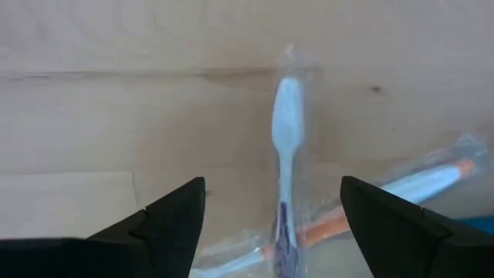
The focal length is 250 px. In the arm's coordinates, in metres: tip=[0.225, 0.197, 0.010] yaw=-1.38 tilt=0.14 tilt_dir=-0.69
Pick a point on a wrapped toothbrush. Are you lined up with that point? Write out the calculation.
Wrapped toothbrush: at (285, 147)
Spot straight below the gripper: (266, 173)
Offset right in the picture ≈ 0.009 m
Offset up in the picture ≈ 0.014 m
Picture right, in the arm's axes = (cos(yaw), sin(yaw)) = (cos(-1.38), sin(-1.38)) = (0.190, -0.982)
Picture up, in the arm's axes = (-sin(yaw), cos(yaw)) = (0.982, 0.190)
Move = offset right × picture right + offset up × picture up = 0.009 × (0.190, -0.982) + 0.014 × (0.982, 0.190) = (0.015, -0.006) m
Target = tip + move = (0.225, 0.197) + (0.015, -0.006) = (0.240, 0.191) m
Length of the move = √(0.015² + (-0.006)²) = 0.016 m
Lined up (within 0.02 m)? 0.016 < 0.02, so yes
